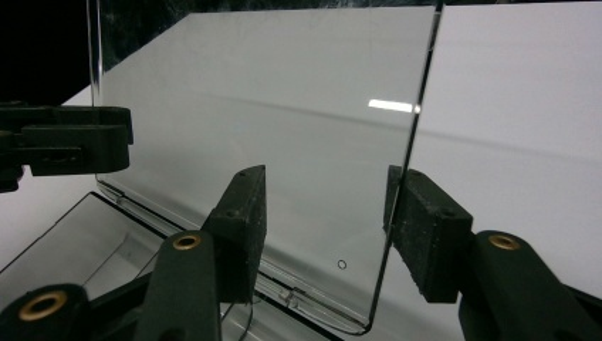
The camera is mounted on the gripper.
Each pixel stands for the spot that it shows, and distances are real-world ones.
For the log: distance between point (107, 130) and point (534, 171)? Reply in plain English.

My estimate is 224 mm.

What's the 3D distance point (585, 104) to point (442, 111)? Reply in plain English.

Roughly 82 mm in a straight line.

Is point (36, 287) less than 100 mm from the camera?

no

